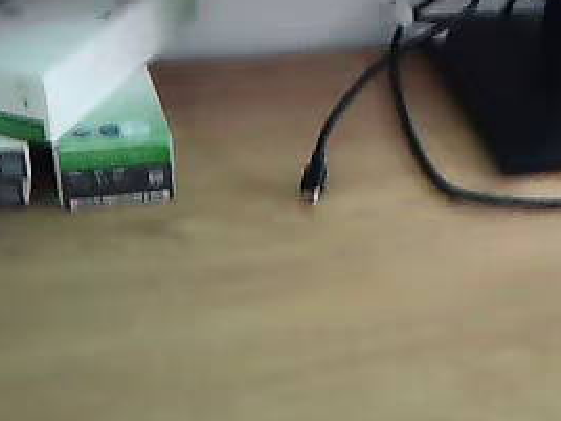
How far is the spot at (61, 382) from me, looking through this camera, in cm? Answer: 35.4 cm
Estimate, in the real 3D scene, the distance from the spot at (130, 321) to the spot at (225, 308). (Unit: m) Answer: 0.037 m
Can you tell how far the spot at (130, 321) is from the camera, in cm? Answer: 38.2 cm
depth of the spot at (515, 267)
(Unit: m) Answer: 0.410 m
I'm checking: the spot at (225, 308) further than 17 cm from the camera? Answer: yes
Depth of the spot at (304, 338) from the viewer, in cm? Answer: 37.3 cm
